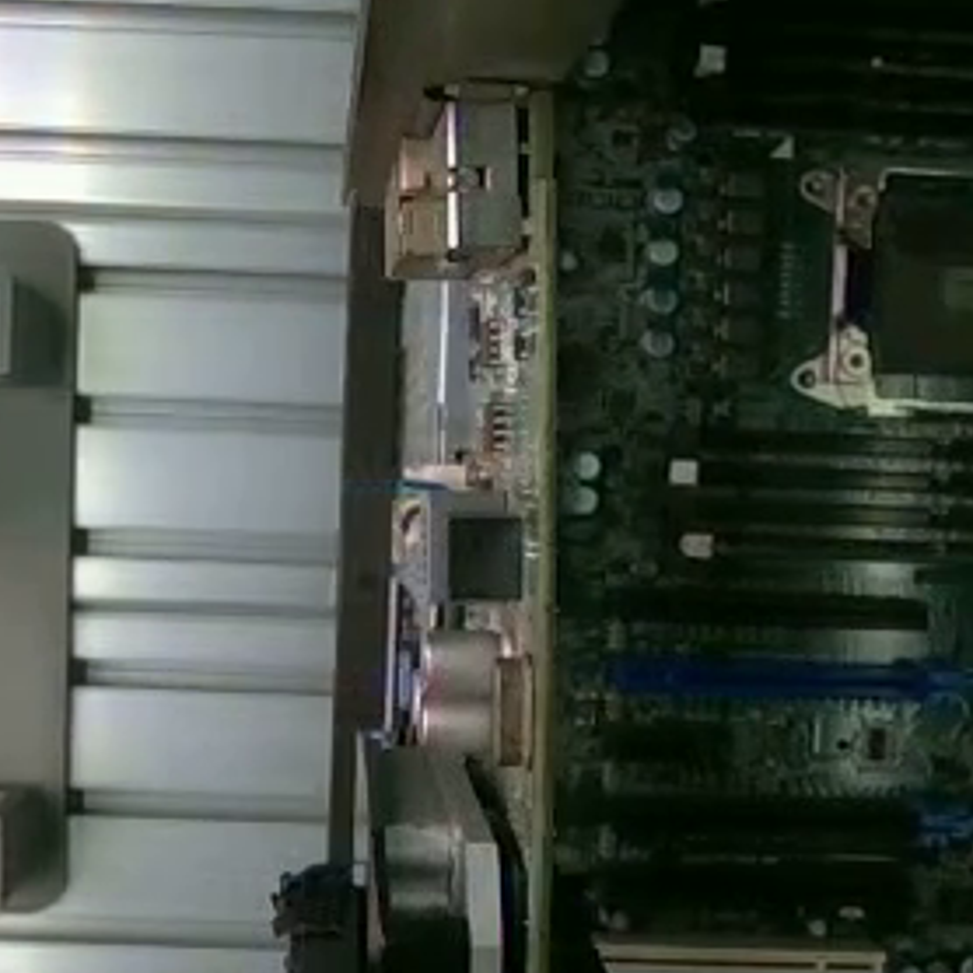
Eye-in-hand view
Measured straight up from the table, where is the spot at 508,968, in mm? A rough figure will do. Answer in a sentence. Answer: Its height is 291 millimeters.
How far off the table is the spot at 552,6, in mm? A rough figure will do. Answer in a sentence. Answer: It's 294 millimeters up.
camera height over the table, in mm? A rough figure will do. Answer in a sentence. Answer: It's 415 millimeters up.
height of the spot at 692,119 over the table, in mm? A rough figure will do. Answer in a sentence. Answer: Its height is 16 millimeters.
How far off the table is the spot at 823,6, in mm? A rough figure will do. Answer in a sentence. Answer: It's 16 millimeters up.
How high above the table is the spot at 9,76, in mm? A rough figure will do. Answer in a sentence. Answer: Its height is 0 millimeters.
